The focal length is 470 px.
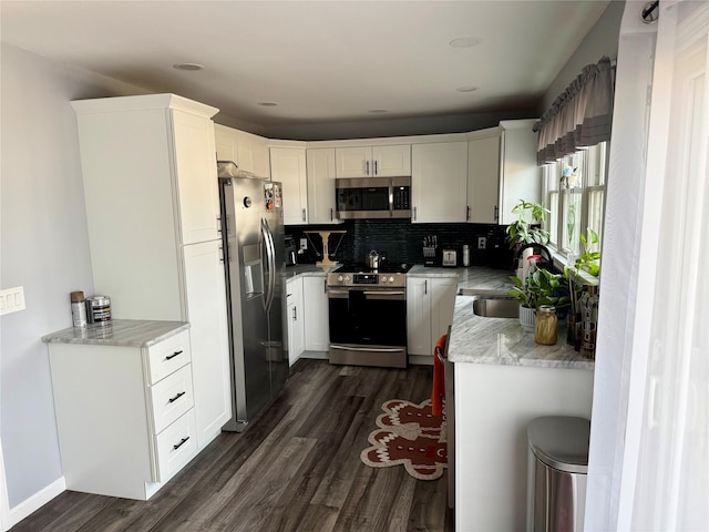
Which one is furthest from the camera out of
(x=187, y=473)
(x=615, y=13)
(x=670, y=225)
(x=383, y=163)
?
(x=383, y=163)

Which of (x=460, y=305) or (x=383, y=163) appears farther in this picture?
(x=383, y=163)

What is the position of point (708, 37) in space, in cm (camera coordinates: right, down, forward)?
(83, -54, 110)

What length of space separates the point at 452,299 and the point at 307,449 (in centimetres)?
199

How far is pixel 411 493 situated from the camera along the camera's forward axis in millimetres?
2602

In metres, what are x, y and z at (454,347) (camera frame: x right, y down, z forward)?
(0.46, 0.37, 2.15)

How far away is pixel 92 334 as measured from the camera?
8.66 feet

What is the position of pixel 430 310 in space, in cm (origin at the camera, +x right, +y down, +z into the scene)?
(72, 43, 444)

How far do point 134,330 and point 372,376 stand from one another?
7.53 feet

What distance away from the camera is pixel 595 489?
5.28 ft

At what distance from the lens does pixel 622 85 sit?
1493mm

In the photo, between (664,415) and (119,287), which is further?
(119,287)

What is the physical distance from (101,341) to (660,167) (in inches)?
103

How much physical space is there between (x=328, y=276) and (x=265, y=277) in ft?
3.38

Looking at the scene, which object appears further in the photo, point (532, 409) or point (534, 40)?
point (534, 40)

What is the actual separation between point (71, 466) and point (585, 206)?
3.32m

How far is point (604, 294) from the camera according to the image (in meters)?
1.62

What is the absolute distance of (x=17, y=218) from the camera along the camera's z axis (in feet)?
7.94

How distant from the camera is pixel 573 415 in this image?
6.71ft

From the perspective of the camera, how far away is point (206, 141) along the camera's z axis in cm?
304

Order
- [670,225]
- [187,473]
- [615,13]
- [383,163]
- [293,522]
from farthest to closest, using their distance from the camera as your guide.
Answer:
[383,163]
[187,473]
[293,522]
[615,13]
[670,225]

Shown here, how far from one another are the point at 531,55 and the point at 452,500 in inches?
102

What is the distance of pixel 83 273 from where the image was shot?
112 inches
